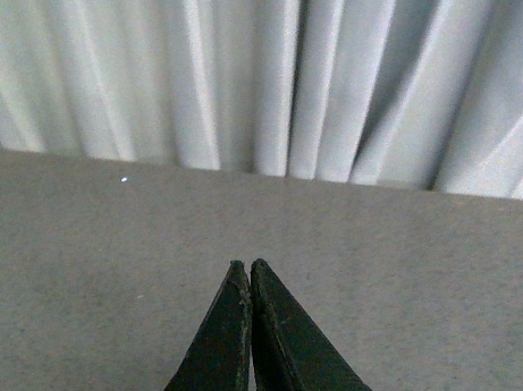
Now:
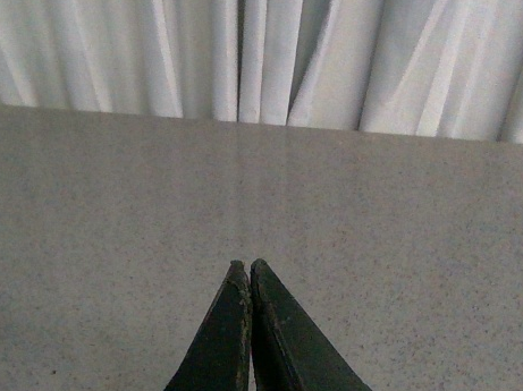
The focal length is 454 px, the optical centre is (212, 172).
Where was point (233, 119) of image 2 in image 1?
[281, 174]
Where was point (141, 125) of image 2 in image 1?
[170, 181]
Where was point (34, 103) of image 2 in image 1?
[40, 148]
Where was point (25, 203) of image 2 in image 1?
[36, 311]
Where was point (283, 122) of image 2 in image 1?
[344, 179]
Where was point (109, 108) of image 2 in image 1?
[130, 156]
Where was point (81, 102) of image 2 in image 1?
[96, 149]
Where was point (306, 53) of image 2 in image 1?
[381, 102]
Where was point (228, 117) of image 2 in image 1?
[276, 171]
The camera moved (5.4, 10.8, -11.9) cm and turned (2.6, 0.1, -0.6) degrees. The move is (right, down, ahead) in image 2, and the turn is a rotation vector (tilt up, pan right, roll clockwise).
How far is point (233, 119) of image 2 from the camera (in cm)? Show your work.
In image 1: (281, 174)
Lens distortion: small
Without the rotation = (281, 174) rotated by (-2.6, -0.1, 0.6) degrees = (280, 195)
Parallax in y = 195 - 119 = 76 px
Pixels from centre = 195 - 172 = 23 px
Depth = (focal length * move down - pixels from centre * move ahead) / parallax = (454 * 10.8 - 23 * (-11.9)) / 76 = (4903.2 - (-273.7)) / 76 = 5176.9 / 76 = 68.1 cm
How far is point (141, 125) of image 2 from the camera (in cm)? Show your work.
In image 1: (170, 181)
Lens distortion: small
Without the rotation = (170, 181) rotated by (-2.6, -0.1, 0.6) degrees = (169, 201)
Parallax in y = 201 - 125 = 76 px
Pixels from centre = 201 - 172 = 29 px
Depth = (focal length * move down - pixels from centre * move ahead) / parallax = (454 * 10.8 - 29 * (-11.9)) / 76 = (4903.2 - (-345.1)) / 76 = 5248.3 / 76 = 69.1 cm
